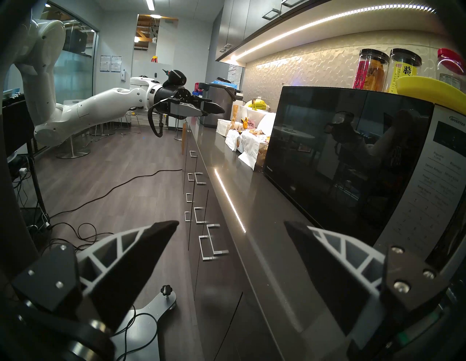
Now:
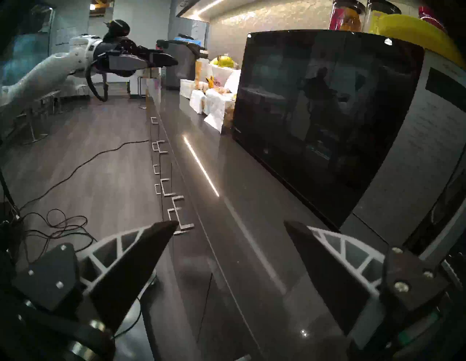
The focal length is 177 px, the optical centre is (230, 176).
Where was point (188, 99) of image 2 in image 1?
[224, 137]
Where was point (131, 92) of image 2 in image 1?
[169, 125]
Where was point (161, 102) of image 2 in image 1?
[198, 137]
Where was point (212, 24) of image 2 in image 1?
[247, 68]
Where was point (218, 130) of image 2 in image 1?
[251, 167]
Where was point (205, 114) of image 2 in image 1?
[240, 152]
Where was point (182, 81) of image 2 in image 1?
[219, 120]
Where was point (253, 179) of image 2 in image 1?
[282, 214]
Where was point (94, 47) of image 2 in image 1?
[155, 90]
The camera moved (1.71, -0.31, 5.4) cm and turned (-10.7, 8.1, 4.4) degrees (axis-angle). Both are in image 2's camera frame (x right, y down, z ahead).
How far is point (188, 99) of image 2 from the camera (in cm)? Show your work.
Match in image 1: (224, 137)
Lens distortion: small
Without the rotation = (224, 137) rotated by (10.7, -8.1, -4.4) degrees = (193, 101)
Shift in x = 193 - 188 = 5 px, too small to triangulate
Estimated depth ≈ 99.6 cm
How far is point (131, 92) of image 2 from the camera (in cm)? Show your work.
Match in image 1: (169, 125)
Lens distortion: too large to triangulate
Estimated depth ≈ 420.9 cm
